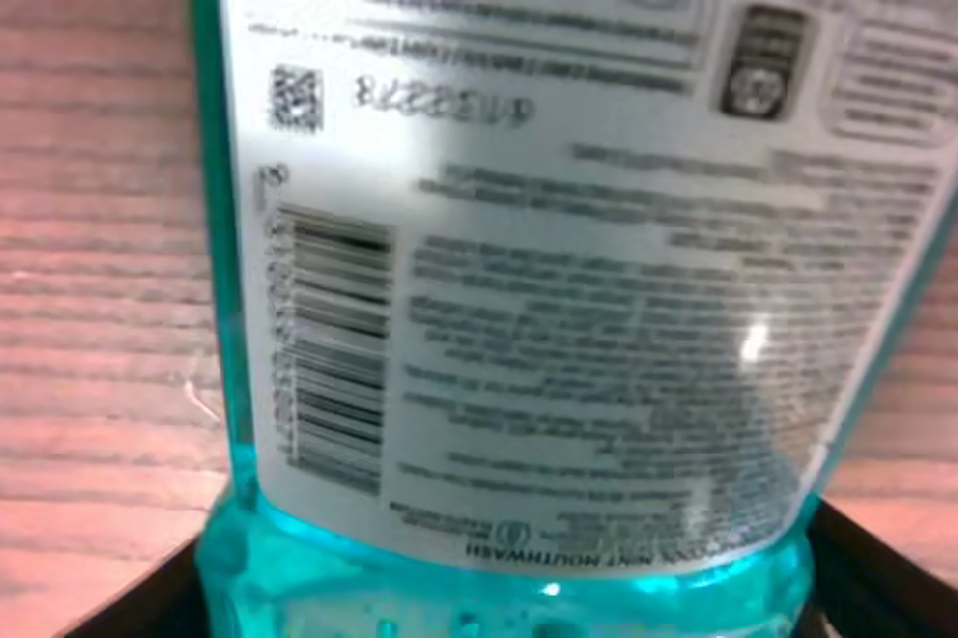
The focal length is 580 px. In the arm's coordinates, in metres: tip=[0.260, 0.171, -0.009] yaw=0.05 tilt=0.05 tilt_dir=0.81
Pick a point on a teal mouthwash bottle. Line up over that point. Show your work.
Teal mouthwash bottle: at (581, 211)
Where the gripper would land: (496, 506)
Gap right in the image ≈ 0.006 m
Gap up in the image ≈ 0.058 m
Image right, in the arm's axes = (cos(yaw), sin(yaw)) = (cos(0.05), sin(0.05)) = (0.999, 0.050)
Image up, in the arm's axes = (-sin(yaw), cos(yaw)) = (-0.050, 0.999)
Move = gap right × image right + gap up × image up = 0.006 × (0.999, 0.050) + 0.058 × (-0.050, 0.999) = (0.003, 0.058) m
Goal = tip + move = (0.260, 0.171) + (0.003, 0.058) = (0.263, 0.229) m
Distance to move = √(0.003² + 0.058²) = 0.058 m
Lined up to begin with (within 0.02 m)? 0.058 ≥ 0.02, so no
